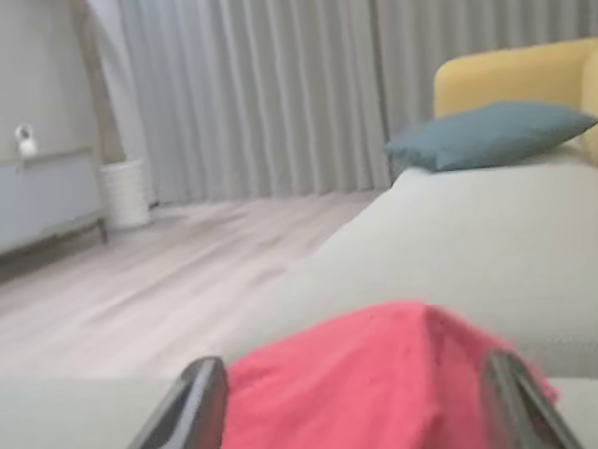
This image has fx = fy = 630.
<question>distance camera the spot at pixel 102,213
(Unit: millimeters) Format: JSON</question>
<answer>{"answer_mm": 3389}</answer>
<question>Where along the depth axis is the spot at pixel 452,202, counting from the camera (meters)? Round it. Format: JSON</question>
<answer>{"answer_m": 1.23}</answer>
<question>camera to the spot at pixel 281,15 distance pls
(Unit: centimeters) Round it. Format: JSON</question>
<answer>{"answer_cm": 395}</answer>
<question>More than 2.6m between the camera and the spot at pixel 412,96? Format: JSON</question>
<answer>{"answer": true}</answer>
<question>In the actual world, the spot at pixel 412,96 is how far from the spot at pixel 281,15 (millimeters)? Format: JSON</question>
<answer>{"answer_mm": 912}</answer>
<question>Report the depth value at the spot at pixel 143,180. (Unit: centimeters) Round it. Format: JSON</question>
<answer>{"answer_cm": 378}</answer>
